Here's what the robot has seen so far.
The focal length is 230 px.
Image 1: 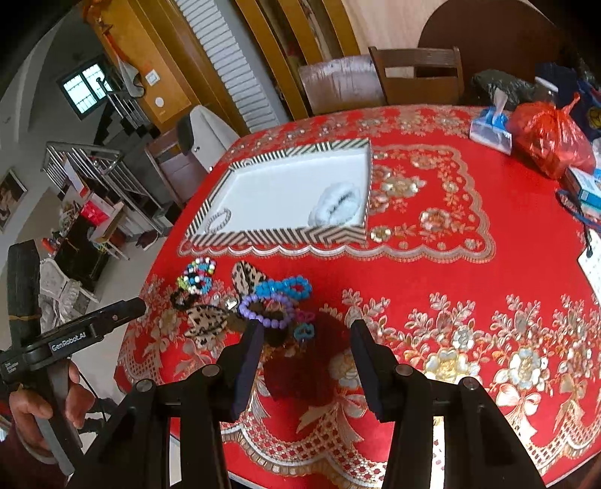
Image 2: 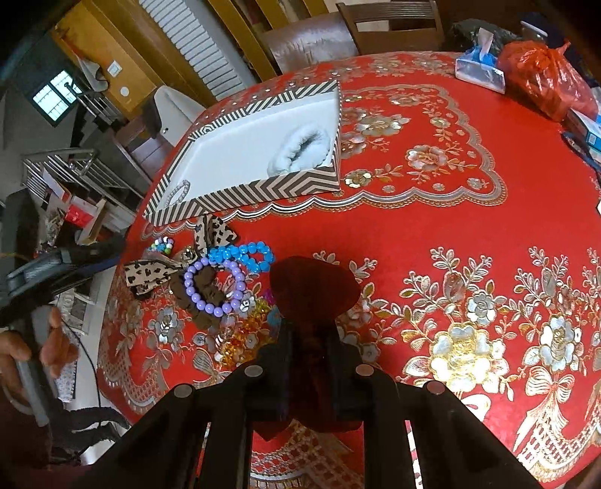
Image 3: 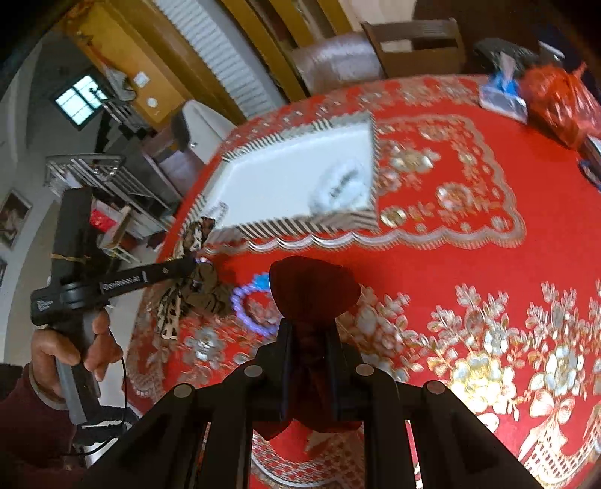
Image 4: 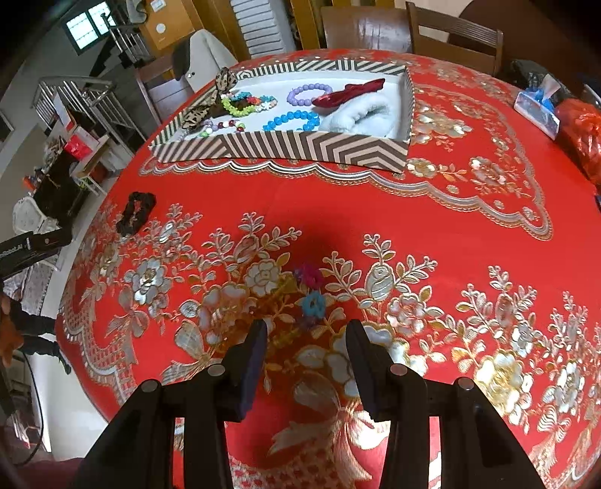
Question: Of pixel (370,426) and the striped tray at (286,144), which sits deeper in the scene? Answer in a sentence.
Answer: Ranking pixel (370,426) and the striped tray at (286,144) by depth, the farther comes out as the striped tray at (286,144).

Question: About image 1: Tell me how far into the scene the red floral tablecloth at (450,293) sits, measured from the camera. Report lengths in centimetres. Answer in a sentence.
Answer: The range from the camera to the red floral tablecloth at (450,293) is 22.4 centimeters.

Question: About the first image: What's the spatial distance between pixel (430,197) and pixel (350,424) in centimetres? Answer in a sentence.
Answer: The real-world distance between pixel (430,197) and pixel (350,424) is approximately 32.0 centimeters.

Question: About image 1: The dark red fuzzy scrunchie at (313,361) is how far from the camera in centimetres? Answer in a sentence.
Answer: The camera is separated from the dark red fuzzy scrunchie at (313,361) by 23.9 centimeters.

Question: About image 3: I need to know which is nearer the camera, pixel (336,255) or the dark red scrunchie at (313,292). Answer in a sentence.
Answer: For pixel (336,255) versus the dark red scrunchie at (313,292), closer to the camera is the dark red scrunchie at (313,292).

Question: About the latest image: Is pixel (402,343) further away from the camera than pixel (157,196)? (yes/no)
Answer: no

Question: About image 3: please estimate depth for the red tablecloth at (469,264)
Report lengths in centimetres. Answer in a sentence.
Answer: The red tablecloth at (469,264) lies at roughly 18.4 centimeters from the camera.

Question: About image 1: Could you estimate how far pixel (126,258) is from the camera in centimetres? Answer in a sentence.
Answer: The z-distance from the camera to pixel (126,258) is 218.1 centimeters.

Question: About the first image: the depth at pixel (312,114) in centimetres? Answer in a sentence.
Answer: Measured from the camera, pixel (312,114) is 101.8 centimeters away.

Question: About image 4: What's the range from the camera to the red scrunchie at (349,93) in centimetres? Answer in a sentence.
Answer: Seen from the camera, the red scrunchie at (349,93) lies at a depth of 20.6 centimeters.

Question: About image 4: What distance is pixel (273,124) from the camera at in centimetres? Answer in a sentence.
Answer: Looking through the camera, pixel (273,124) is about 23.8 centimeters away.

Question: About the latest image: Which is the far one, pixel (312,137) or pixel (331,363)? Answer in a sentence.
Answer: Given pixel (312,137) and pixel (331,363), the farther one from the lens is pixel (312,137).

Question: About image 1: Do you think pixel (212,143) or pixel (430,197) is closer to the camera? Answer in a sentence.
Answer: Of pixel (212,143) and pixel (430,197), the shallower in depth is pixel (430,197).

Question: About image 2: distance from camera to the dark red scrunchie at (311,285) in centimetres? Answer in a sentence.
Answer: The camera is separated from the dark red scrunchie at (311,285) by 12.4 centimeters.

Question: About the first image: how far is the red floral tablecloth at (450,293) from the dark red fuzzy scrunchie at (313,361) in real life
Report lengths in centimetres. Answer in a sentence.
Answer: Going straight from the dark red fuzzy scrunchie at (313,361) to the red floral tablecloth at (450,293) covers 17.3 centimeters.

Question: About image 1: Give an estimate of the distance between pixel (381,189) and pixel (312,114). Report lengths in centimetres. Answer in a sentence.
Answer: The estimated distance from pixel (312,114) to pixel (381,189) is 95.2 centimeters.

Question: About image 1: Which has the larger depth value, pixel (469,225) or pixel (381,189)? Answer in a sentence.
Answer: Between pixel (469,225) and pixel (381,189), the object deeper in the scene is pixel (381,189).

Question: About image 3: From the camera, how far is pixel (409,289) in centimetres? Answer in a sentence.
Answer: The camera sees pixel (409,289) at a depth of 20.3 centimeters.

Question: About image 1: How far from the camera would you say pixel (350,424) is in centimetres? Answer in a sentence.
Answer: As far as I can tell, pixel (350,424) is 18.9 centimeters from the camera.

